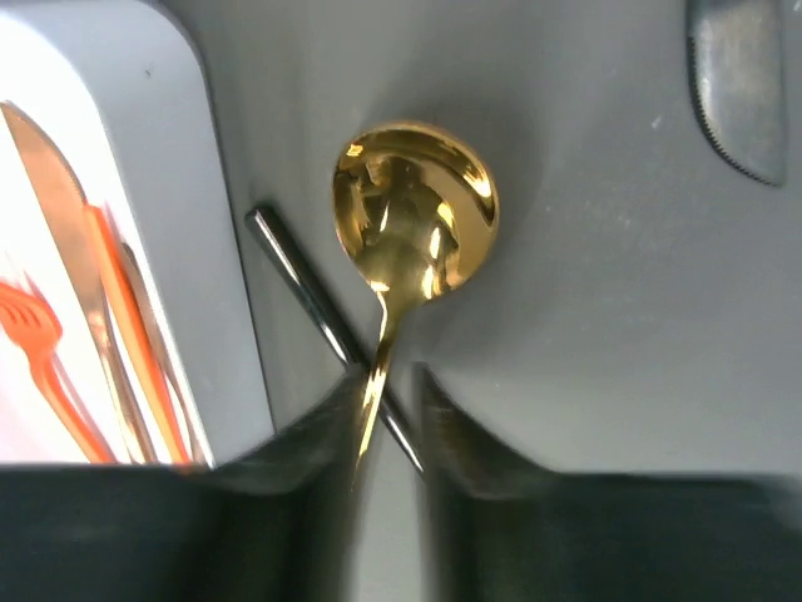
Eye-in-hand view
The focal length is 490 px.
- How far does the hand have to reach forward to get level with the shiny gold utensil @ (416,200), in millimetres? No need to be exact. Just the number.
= 8
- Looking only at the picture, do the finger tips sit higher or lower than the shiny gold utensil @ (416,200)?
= lower
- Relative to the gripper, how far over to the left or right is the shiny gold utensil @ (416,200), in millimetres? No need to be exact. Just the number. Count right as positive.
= 7
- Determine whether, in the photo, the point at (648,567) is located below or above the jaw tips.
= below
